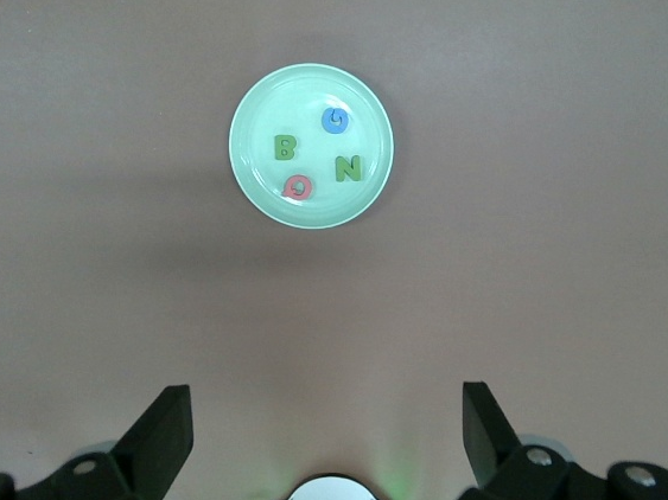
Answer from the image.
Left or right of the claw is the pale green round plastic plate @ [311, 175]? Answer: left
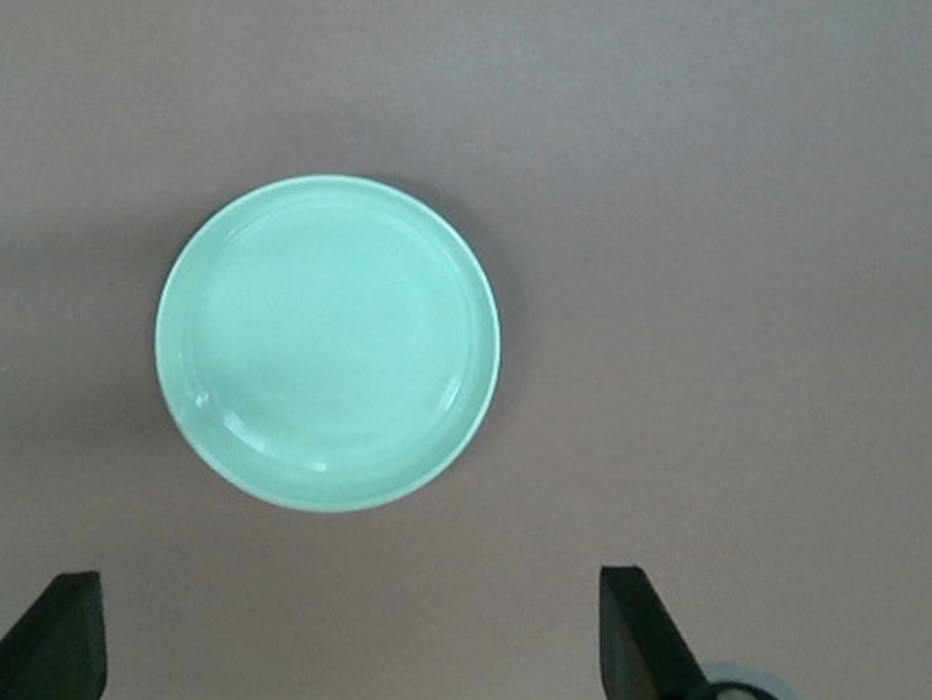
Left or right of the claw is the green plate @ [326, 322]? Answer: left
